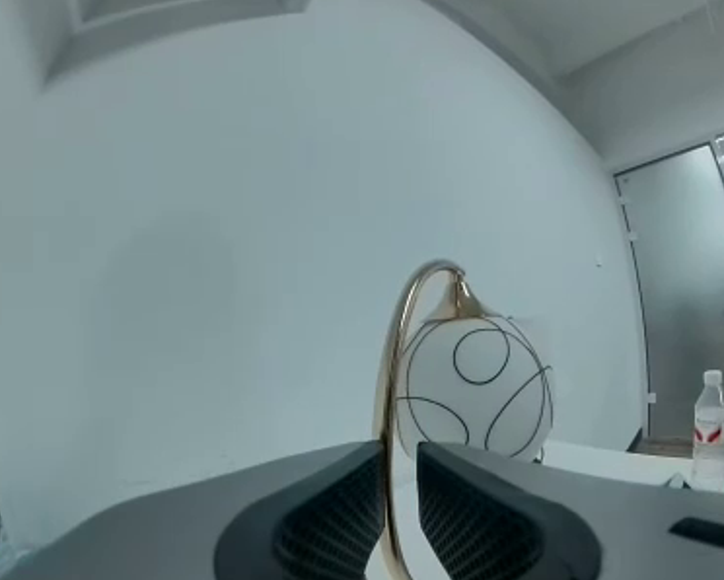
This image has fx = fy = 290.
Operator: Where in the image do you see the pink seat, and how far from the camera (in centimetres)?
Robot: I don't see the pink seat anywhere in the frame.
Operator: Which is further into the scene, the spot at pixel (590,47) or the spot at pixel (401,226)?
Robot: the spot at pixel (590,47)
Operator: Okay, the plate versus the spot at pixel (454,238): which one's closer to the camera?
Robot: This photo doesn't show any plate.
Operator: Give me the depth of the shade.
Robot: ~16.1 centimetres
